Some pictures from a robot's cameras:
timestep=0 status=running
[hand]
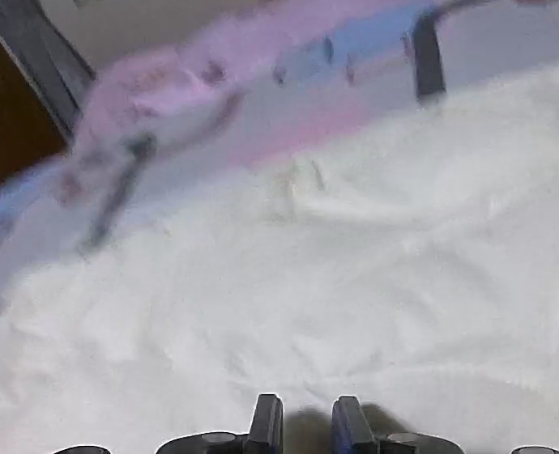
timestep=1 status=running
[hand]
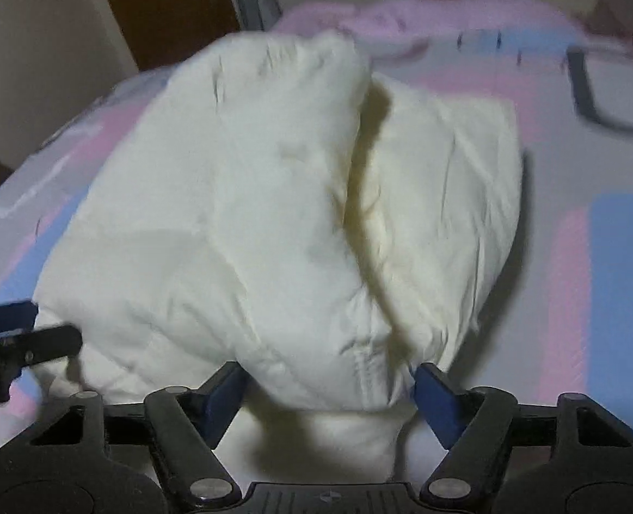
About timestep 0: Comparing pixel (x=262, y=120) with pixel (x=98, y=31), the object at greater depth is pixel (x=98, y=31).
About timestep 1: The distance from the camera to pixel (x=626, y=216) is 0.2 metres.
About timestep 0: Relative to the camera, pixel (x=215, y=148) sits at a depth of 0.6 metres.
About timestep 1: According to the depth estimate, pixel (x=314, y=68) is 0.2 metres from the camera.
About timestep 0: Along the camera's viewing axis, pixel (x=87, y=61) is 2.1 metres out.
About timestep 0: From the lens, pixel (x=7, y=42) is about 1.9 metres away.
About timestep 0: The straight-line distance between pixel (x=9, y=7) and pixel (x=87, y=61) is 0.4 metres.
